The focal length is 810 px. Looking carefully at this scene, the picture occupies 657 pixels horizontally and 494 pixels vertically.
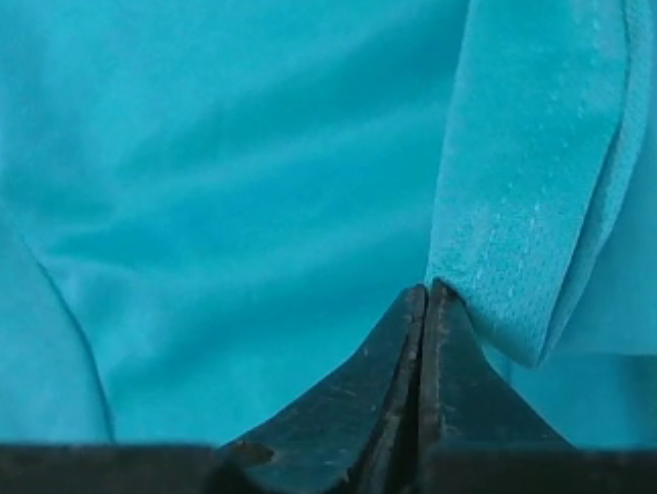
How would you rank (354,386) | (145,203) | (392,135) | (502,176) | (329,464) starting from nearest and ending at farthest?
(329,464) < (354,386) < (502,176) < (392,135) < (145,203)

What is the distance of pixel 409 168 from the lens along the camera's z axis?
241mm

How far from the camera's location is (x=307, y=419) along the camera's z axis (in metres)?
0.089

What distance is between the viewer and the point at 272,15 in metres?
0.252

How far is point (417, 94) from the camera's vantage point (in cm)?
23.9

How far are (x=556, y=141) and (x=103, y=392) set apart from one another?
7.72 inches

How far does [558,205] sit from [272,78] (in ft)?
0.440

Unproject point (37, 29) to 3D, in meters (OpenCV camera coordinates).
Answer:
(-0.094, -0.072, 0.277)

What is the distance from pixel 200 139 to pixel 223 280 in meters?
0.045

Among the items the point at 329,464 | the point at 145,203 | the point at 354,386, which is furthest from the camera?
the point at 145,203

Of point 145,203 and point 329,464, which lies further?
point 145,203

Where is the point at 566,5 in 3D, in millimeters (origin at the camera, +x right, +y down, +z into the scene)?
(47, -48, 152)

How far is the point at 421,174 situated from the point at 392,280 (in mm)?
34

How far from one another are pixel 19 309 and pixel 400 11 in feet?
0.534

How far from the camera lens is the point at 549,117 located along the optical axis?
14.7 centimetres

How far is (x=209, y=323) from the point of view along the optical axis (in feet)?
0.876

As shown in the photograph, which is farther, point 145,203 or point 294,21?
point 145,203

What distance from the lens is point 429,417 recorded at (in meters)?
0.088

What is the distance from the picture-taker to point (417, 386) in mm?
100

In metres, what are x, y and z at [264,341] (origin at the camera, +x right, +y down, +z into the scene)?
(-0.020, 0.030, 0.264)

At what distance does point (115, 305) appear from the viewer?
0.276 metres

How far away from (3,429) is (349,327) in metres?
0.132

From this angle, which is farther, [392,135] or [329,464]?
[392,135]
